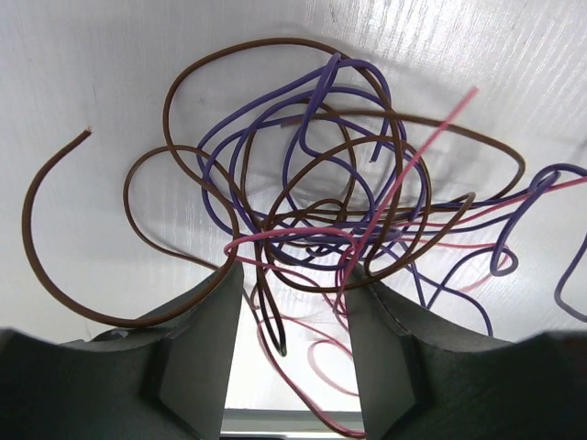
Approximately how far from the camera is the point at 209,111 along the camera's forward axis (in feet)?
0.397

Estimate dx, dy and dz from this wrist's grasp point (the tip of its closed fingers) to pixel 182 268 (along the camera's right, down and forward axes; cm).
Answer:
(-5.1, 0.3, 1.8)

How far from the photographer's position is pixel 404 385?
2.62 inches

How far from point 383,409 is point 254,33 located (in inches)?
4.24

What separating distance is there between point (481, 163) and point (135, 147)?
0.131 meters

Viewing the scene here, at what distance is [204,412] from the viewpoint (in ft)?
0.293

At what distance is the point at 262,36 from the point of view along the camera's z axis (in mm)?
107

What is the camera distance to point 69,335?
19.7 centimetres

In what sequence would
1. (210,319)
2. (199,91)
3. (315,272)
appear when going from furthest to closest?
(315,272) > (199,91) > (210,319)

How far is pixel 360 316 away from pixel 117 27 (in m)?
0.112

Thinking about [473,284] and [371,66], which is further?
[473,284]

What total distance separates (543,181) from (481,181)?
0.081ft

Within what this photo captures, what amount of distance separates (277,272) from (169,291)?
58 millimetres

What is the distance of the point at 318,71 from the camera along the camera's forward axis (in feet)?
0.370

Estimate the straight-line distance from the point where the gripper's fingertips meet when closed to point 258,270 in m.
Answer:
0.020

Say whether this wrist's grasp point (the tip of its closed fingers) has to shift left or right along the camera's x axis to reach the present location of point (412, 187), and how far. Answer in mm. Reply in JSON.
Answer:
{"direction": "right", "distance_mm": 49}

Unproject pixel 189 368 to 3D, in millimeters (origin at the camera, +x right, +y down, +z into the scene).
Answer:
(-23, 31, 77)

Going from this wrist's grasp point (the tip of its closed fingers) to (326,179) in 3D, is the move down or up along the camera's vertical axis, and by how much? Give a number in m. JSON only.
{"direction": "up", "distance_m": 0.035}

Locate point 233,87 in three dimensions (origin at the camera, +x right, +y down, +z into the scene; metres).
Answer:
(-0.020, -0.045, 0.117)

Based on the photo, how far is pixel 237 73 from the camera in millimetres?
114

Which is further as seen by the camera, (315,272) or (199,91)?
(315,272)

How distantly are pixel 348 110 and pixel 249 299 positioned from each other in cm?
10.6

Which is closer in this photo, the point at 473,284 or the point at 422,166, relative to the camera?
the point at 422,166

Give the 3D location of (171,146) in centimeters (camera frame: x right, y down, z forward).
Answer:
(-4.4, -2.8, 12.6)

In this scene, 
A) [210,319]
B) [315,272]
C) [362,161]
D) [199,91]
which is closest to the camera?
[210,319]

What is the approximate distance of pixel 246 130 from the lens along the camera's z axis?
0.409 feet

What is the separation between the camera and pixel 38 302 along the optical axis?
6.99 inches
